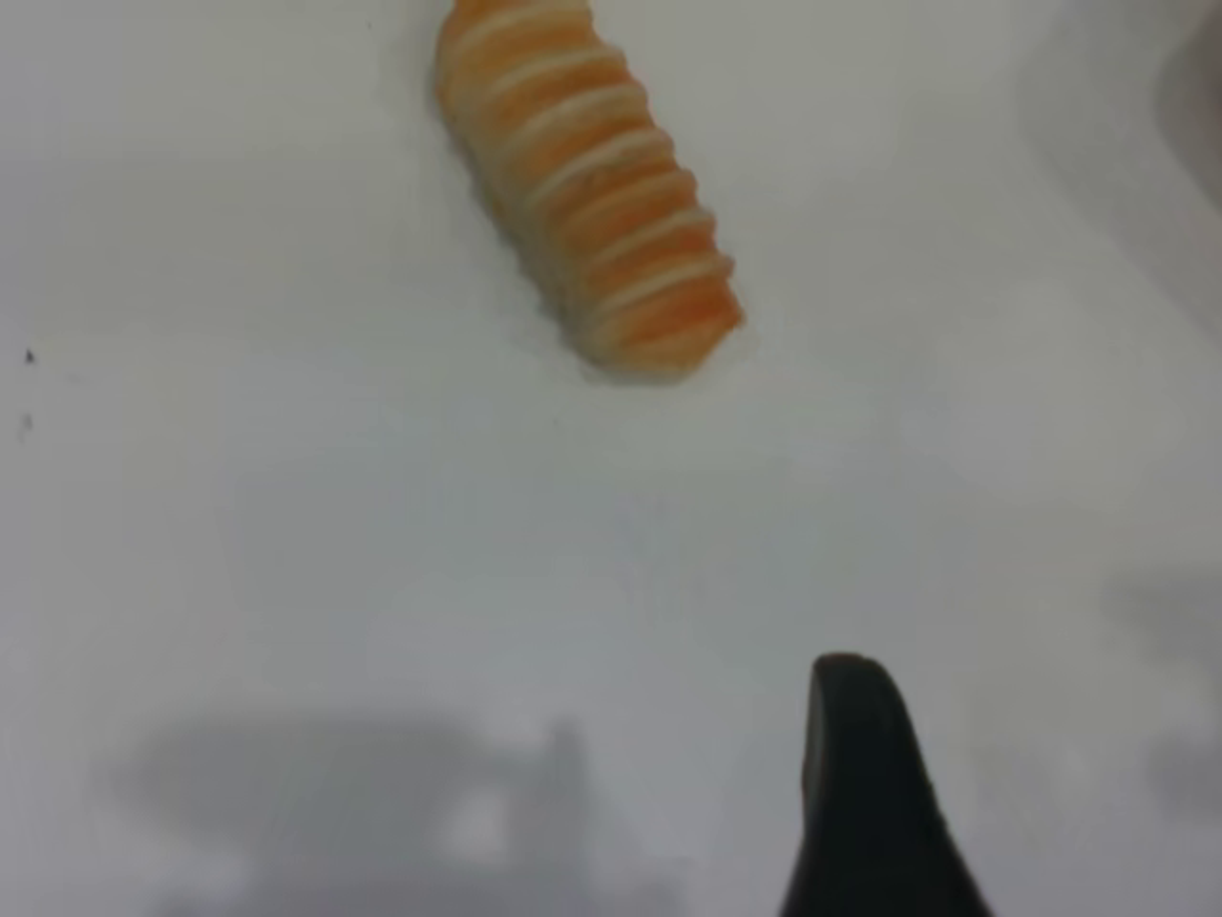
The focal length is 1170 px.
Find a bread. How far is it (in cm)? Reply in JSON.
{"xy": [545, 106], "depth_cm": 32.7}
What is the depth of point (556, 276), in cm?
34.1
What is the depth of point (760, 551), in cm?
35.9
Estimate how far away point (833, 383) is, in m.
0.381
